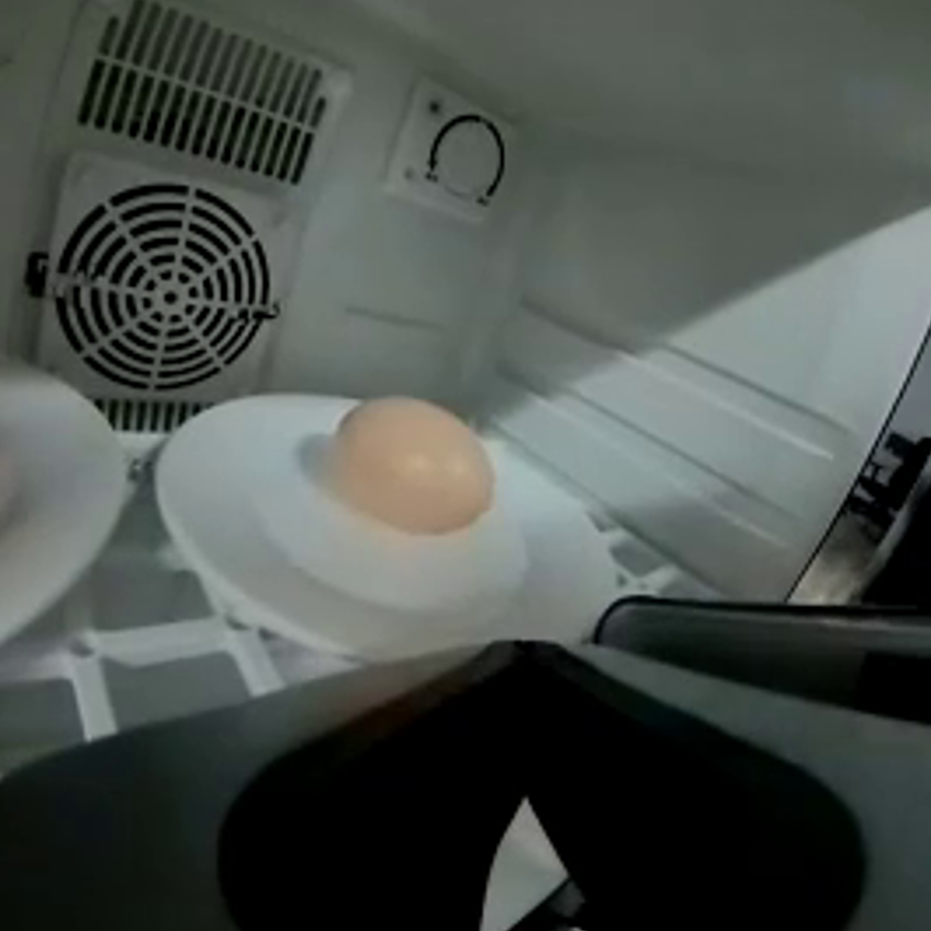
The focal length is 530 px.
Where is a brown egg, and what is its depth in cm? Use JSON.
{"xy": [411, 463], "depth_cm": 15.9}
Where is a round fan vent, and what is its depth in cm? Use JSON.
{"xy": [162, 271], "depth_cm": 16.6}
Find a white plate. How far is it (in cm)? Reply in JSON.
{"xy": [264, 565], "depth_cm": 12.8}
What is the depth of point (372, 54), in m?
0.193
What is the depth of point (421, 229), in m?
0.247
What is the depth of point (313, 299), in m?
0.224
